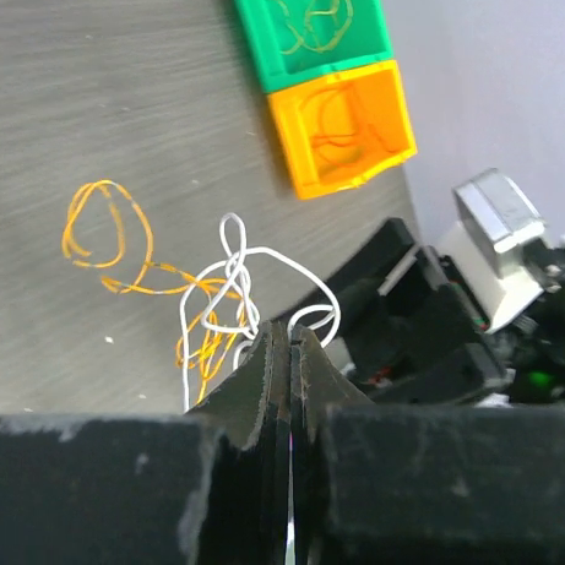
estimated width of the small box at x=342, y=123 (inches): 4.8
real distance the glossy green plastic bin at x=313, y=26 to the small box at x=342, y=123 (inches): 4.8
